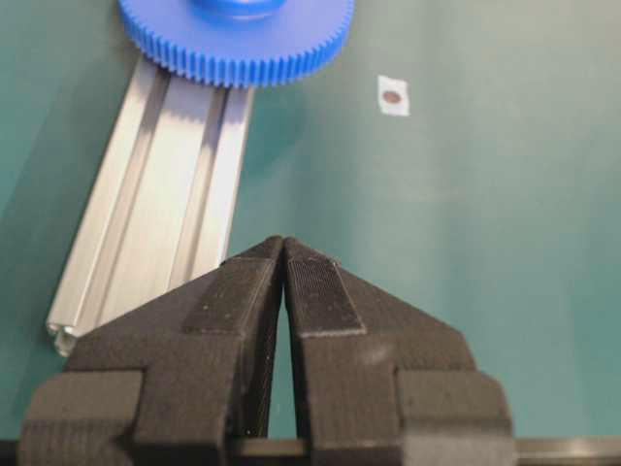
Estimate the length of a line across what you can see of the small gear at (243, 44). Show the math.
Actual span: about 11.3 cm
Endpoints: (135, 44), (343, 44)
Apparent span = 343 - 135 = 208 px
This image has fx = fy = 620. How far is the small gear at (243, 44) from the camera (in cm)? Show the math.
Distance from the camera = focal length * actual span / apparent span = 620 * 11.3 / 208 = 33.7 cm
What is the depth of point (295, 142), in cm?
35.7
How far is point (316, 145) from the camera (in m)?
0.358
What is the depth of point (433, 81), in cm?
40.7
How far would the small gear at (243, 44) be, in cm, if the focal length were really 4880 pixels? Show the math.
Distance from the camera = focal length * actual span / apparent span = 4880 * 11.3 / 208 = 265.1 cm
